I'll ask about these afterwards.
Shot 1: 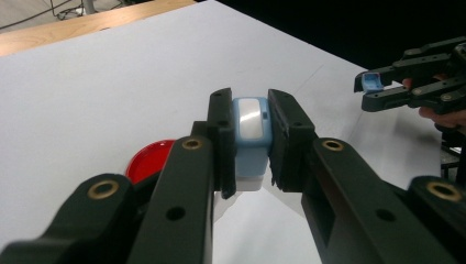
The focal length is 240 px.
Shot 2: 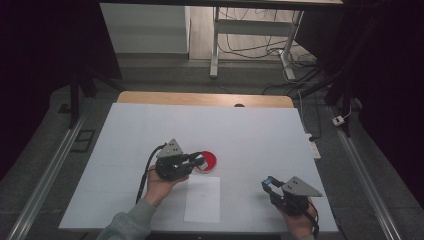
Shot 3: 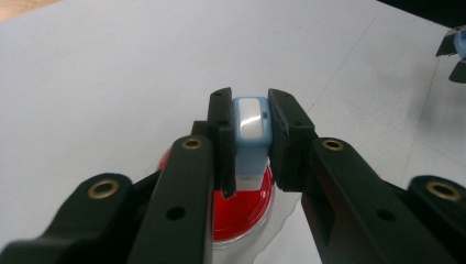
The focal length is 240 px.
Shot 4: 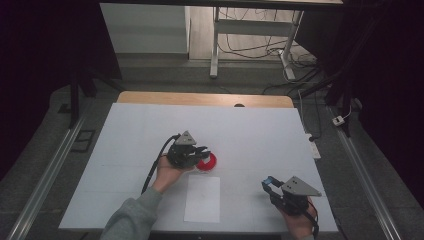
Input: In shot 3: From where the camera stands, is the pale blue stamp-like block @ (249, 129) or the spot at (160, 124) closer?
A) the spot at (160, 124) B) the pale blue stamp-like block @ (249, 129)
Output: B) the pale blue stamp-like block @ (249, 129)
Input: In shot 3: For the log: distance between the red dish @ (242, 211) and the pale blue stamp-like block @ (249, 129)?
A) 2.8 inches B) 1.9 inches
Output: A) 2.8 inches
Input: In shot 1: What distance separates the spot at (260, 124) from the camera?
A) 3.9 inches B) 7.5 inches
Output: A) 3.9 inches
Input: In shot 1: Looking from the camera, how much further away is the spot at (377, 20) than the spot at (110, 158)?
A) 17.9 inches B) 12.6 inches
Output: A) 17.9 inches
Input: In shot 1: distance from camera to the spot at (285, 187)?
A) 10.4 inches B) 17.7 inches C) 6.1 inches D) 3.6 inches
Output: D) 3.6 inches
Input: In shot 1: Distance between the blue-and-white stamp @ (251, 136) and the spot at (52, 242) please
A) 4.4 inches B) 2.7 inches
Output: B) 2.7 inches
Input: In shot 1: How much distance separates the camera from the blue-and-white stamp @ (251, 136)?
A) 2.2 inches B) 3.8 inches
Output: B) 3.8 inches
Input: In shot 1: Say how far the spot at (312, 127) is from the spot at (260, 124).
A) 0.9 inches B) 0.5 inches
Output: A) 0.9 inches
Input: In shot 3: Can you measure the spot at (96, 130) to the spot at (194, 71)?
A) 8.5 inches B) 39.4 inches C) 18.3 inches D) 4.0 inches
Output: D) 4.0 inches
